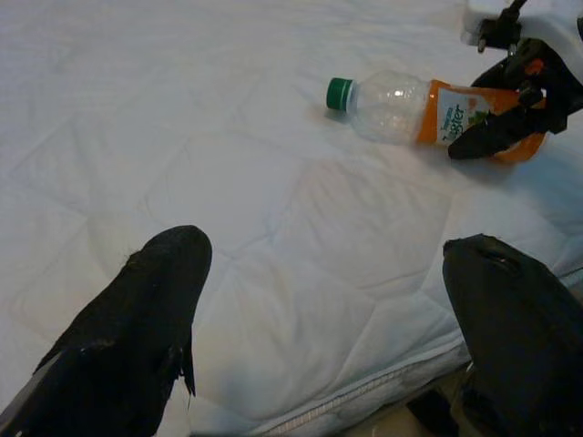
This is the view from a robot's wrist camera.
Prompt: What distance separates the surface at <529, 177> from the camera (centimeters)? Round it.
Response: Around 32 centimeters.

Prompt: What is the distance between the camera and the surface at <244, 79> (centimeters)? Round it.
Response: Around 40 centimeters.

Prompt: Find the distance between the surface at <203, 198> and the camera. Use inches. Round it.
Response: Around 12 inches.

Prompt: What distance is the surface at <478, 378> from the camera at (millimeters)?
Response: Around 81 millimeters.

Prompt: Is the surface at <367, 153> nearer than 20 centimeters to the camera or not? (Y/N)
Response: N.

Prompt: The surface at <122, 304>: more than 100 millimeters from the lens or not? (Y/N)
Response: N.

